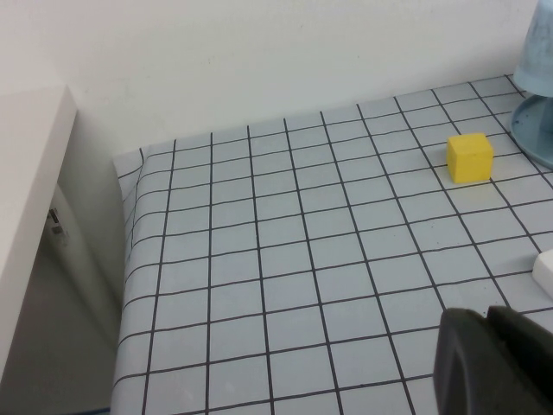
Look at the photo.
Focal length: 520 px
The spot at pixel (x=102, y=57) is at a depth of 63.2 cm.
The camera is separated from the spot at pixel (x=238, y=360) by 42.7 cm.
Of the two, the spot at pixel (x=206, y=332) and the spot at pixel (x=347, y=199), the one nearest the camera is the spot at pixel (x=206, y=332).
In this image, the depth of the spot at pixel (x=63, y=130) is roughly 60.5 cm.
For the spot at pixel (x=96, y=386) versus the spot at pixel (x=175, y=182), the deeper object is the spot at pixel (x=96, y=386).
The distance of the spot at pixel (x=347, y=199) from the spot at pixel (x=206, y=332) is about 21.0 cm.
